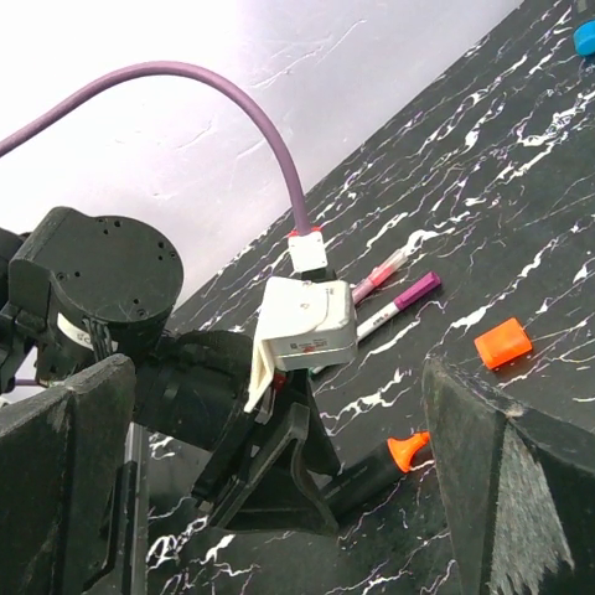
> A card covers exactly one half of the image, right or left. Which half must it be if the orange cap at column 502, row 343 is hidden?
right
> Turning the image 90 degrees clockwise, in which half would the pink cap at column 429, row 282 land, bottom or top?
bottom
